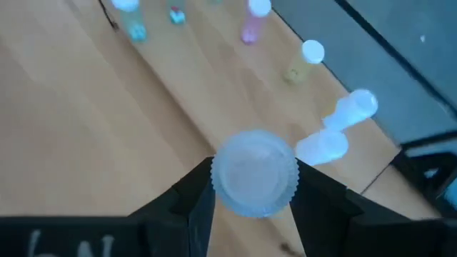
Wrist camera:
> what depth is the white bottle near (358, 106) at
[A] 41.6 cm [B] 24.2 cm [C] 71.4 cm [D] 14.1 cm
[B]
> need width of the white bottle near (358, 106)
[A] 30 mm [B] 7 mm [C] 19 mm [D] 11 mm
[A]
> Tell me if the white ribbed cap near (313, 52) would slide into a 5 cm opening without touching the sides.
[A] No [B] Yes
[B]
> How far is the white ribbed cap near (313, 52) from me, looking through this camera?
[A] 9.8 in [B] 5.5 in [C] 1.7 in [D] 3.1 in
[A]
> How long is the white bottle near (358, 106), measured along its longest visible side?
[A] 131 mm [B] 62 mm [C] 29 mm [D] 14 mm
[B]
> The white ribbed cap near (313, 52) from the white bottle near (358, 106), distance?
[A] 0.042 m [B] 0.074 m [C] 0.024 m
[B]
